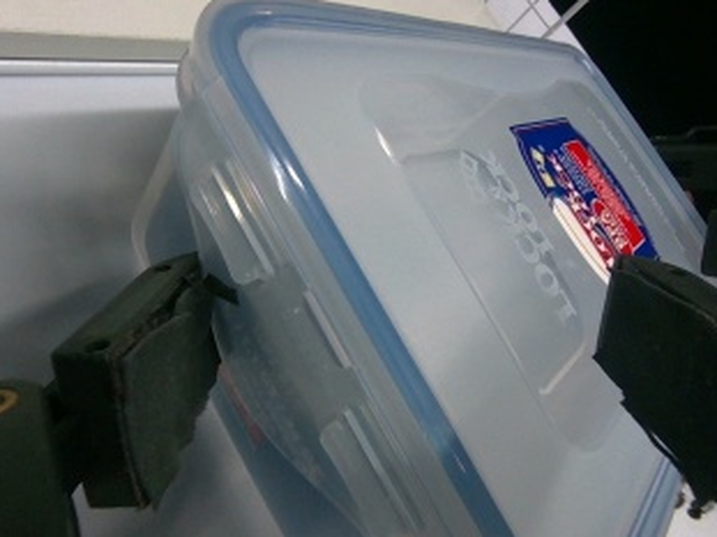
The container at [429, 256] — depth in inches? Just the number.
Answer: 3.8
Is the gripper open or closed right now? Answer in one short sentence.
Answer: The gripper is open, with its fingers spread wide apart.
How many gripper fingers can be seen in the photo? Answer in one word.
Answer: Two
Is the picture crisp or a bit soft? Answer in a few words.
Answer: A bit soft and grainy
